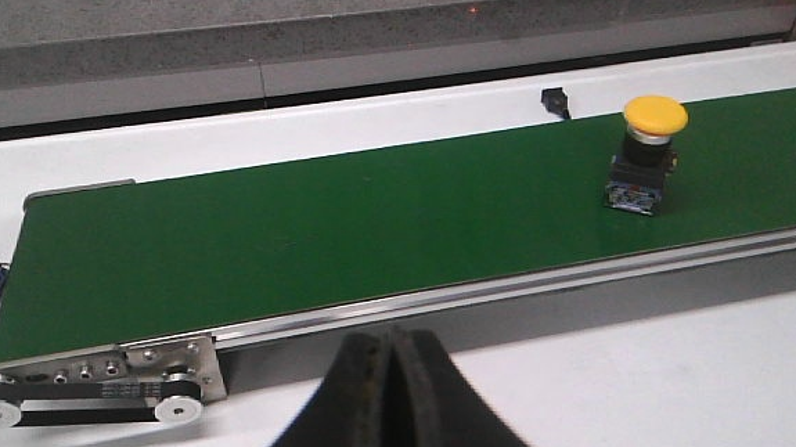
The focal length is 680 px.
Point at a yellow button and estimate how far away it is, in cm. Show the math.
Location: (654, 114)
Opposite edges: (625, 115), (687, 115)
Size in pixels = 687 - 625 = 62 px
Real size ≈ 3.8 cm
Depth = focal length × real size / size in pixels = 680 × 3.8 / 62 = 41.7 cm
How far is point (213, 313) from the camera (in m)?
0.412
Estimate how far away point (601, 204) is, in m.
0.471
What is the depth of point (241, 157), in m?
0.634
